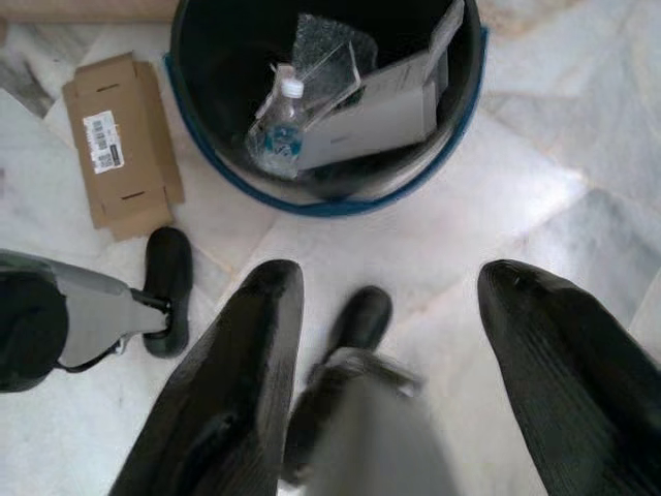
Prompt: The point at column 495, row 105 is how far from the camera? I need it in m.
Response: Roughly 0.677 m.

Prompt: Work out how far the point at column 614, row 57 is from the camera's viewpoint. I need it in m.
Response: Approximately 0.686 m.

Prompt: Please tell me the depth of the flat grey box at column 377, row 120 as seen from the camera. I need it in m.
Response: Close to 0.485 m.

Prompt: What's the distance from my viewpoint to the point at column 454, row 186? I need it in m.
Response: Estimated at 0.662 m.

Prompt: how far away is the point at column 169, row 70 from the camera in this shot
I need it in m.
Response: Approximately 0.405 m.

